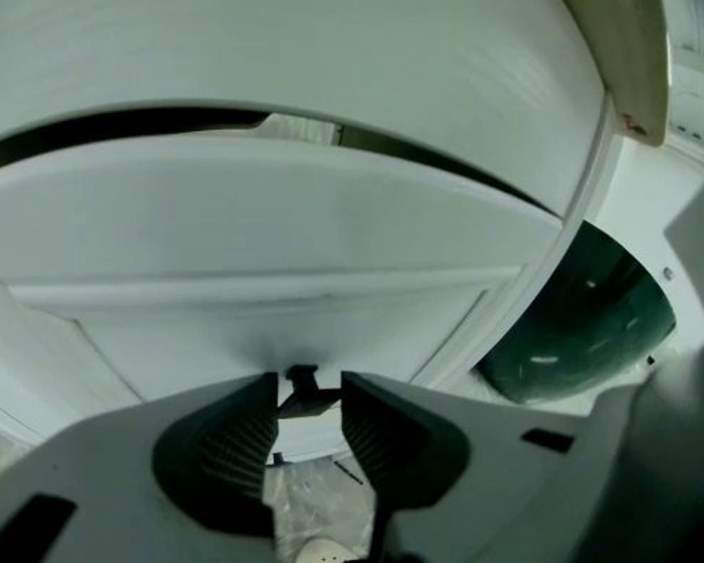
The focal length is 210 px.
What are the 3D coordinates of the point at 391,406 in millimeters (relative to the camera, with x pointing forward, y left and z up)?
(72, -15, -44)

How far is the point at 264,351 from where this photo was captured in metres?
0.091

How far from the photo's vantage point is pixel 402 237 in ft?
0.263

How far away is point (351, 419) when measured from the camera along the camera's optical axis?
0.098m

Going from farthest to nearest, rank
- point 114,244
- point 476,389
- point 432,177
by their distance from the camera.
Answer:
point 476,389
point 432,177
point 114,244

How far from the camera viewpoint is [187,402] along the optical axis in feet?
0.180

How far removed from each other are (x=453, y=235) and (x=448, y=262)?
0.015 meters

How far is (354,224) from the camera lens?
0.069 m

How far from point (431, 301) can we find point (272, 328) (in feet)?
0.260

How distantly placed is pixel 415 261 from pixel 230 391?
0.303 ft

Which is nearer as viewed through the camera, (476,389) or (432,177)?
(432,177)

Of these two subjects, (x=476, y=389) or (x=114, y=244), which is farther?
(x=476, y=389)

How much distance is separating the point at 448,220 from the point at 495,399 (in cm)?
95.7

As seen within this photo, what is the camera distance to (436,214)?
0.263 feet

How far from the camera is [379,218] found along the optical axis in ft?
0.234

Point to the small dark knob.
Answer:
(301,391)

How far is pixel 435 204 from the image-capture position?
7.7cm

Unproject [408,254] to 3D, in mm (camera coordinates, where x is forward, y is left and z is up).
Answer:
(87, -23, 11)
